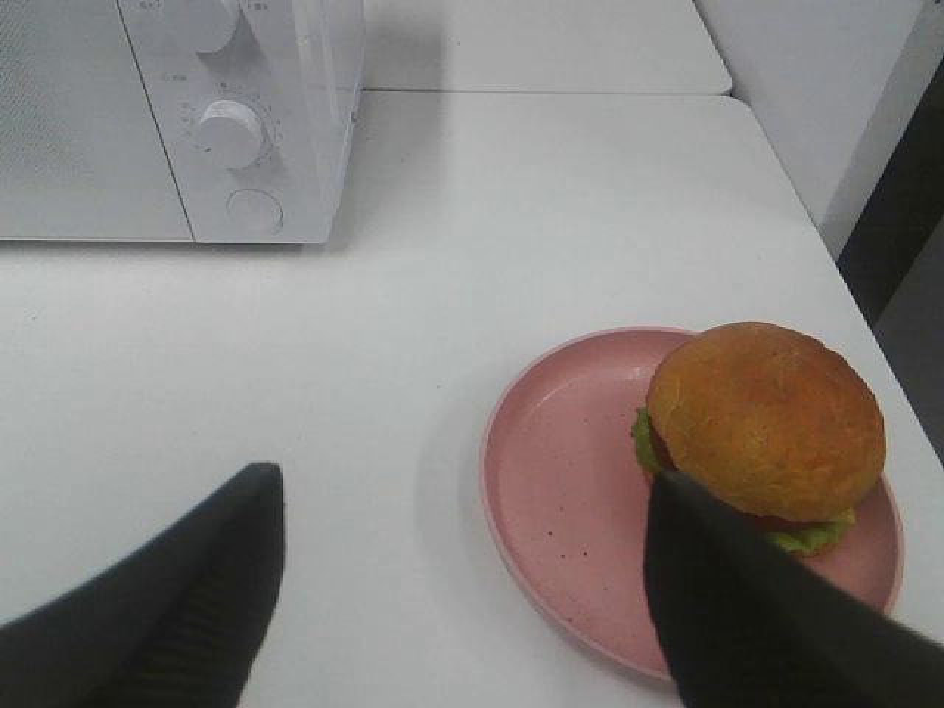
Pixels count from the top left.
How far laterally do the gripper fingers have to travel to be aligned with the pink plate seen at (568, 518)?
Right by 47 millimeters.
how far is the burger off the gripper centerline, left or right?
Right by 117 millimeters.
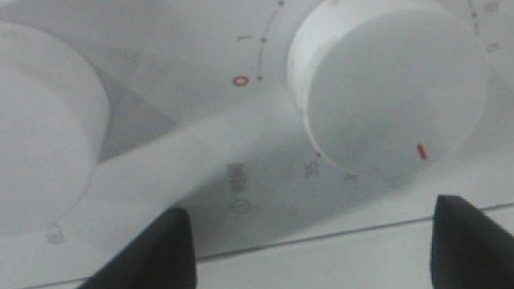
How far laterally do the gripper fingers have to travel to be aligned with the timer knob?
Right by 11 millimeters.
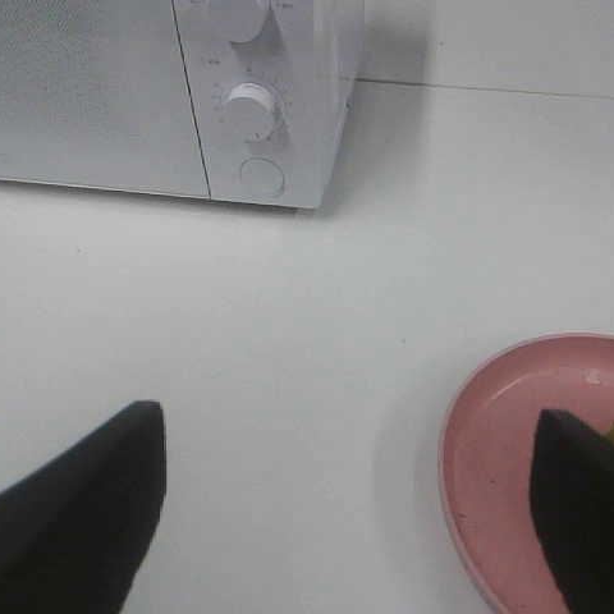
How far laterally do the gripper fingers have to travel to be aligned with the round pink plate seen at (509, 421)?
Right by 96 millimeters.
